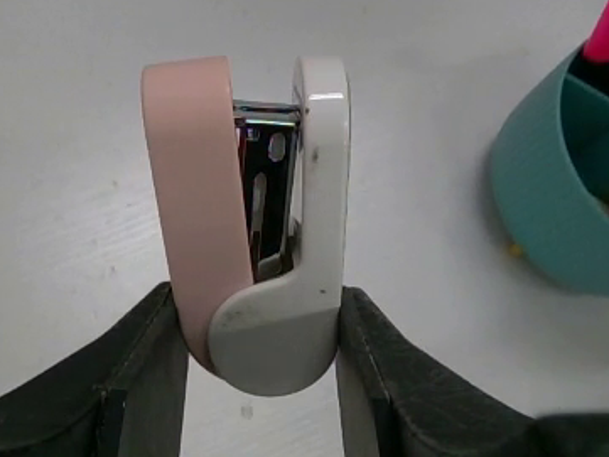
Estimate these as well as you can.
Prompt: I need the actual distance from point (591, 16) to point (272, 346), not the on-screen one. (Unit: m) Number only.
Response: 0.483

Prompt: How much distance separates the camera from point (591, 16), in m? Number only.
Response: 0.511

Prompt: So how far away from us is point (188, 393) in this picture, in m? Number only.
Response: 0.349

